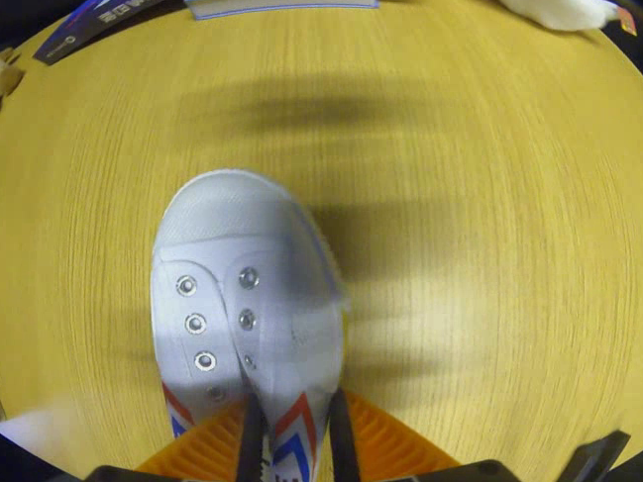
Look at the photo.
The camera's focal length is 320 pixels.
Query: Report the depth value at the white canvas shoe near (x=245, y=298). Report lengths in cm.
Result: 12.0 centimeters
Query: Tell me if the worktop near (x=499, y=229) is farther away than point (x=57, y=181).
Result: No
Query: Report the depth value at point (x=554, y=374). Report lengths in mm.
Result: 151 millimeters
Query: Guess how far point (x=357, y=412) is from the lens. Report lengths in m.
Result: 0.116 meters
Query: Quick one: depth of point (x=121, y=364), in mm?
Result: 175 millimeters
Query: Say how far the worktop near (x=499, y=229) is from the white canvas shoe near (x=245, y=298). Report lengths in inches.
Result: 5.8 inches
